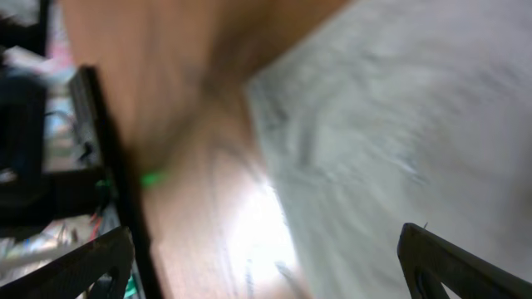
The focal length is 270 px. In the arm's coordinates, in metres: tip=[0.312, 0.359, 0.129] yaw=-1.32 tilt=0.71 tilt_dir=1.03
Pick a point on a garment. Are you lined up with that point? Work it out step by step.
Garment: pixel (391, 104)
Going straight down, the gripper lands at: (354, 200)
Offset right in the image ≈ 0.028 m
Offset up in the image ≈ 0.073 m
Image right, in the arm's axes = (cos(yaw), sin(yaw)) = (cos(-1.32), sin(-1.32)) = (0.248, -0.969)
Image up, in the arm's axes = (-sin(yaw), cos(yaw)) = (0.969, 0.248)
Move = offset right · image right + offset up · image up = 0.028 · (0.248, -0.969) + 0.073 · (0.969, 0.248) = (0.078, -0.009) m
Goal = tip + move = (0.312, 0.359) + (0.078, -0.009) = (0.390, 0.350) m
Length of the move = √(0.078² + (-0.009)²) = 0.079 m
Lined up (within 0.02 m)? 0.079 ≥ 0.02, so no
